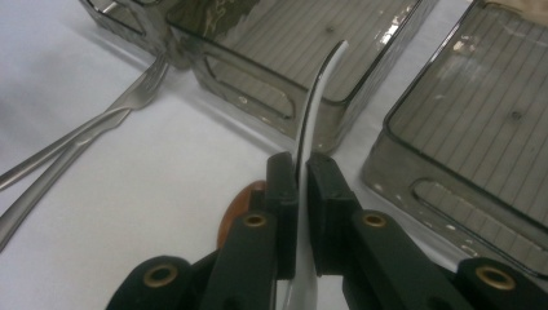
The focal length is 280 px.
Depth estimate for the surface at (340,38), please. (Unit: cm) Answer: 29 cm.
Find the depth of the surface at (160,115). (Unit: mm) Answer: 265 mm.
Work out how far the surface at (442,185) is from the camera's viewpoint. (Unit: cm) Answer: 15 cm.
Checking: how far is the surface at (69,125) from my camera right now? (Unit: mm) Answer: 268 mm.
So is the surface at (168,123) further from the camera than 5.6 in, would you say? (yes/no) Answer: Yes.
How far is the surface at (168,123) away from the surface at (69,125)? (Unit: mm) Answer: 99 mm.
